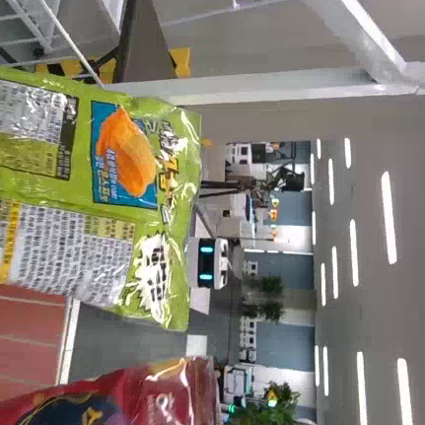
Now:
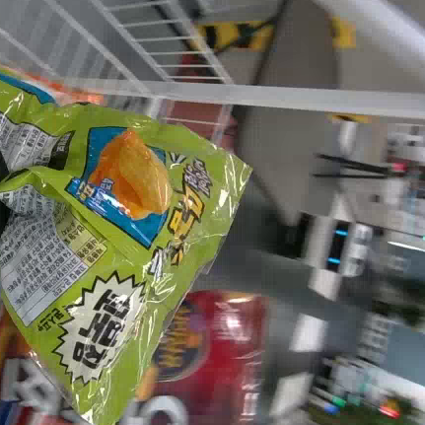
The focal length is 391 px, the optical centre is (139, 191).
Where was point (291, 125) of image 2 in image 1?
hidden
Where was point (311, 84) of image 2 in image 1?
hidden
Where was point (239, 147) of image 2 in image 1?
hidden
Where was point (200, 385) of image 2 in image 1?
out of view
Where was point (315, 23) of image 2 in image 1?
[155, 54]
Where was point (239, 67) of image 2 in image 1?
hidden
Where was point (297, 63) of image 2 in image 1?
hidden
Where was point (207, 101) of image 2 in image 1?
hidden
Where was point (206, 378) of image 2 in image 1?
out of view
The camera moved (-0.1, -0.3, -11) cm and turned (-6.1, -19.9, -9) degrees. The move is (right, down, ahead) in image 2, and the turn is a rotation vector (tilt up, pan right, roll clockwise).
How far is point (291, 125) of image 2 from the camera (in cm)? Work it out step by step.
Same point in image 1: hidden, so can't triangulate
Estimated depth ~ 143.9 cm
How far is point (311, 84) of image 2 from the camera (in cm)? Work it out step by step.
Same point in image 1: hidden, so can't triangulate
Estimated depth ~ 149.2 cm
